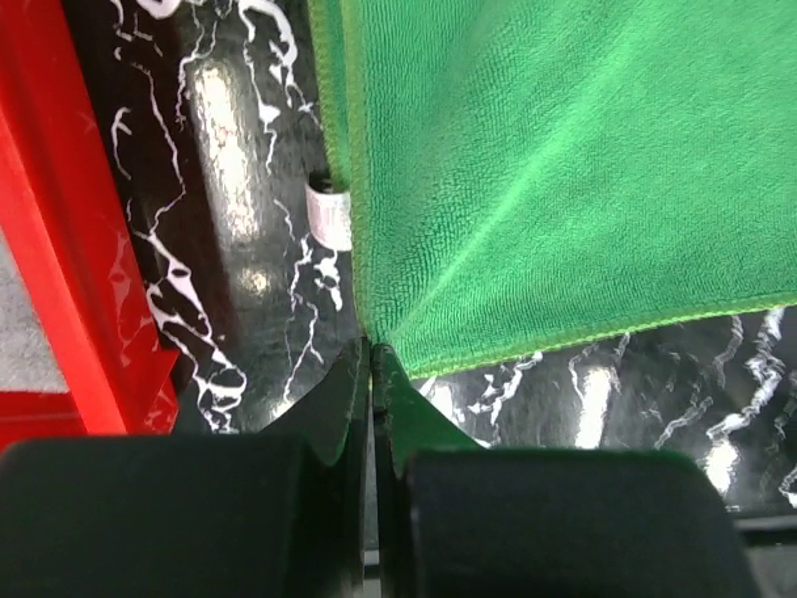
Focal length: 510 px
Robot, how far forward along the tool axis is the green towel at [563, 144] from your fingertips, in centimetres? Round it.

8 centimetres.

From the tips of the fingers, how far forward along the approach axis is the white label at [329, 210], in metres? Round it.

0.08 metres.

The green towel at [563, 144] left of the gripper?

No.

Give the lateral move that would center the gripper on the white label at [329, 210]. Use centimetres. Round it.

2 centimetres to the left.

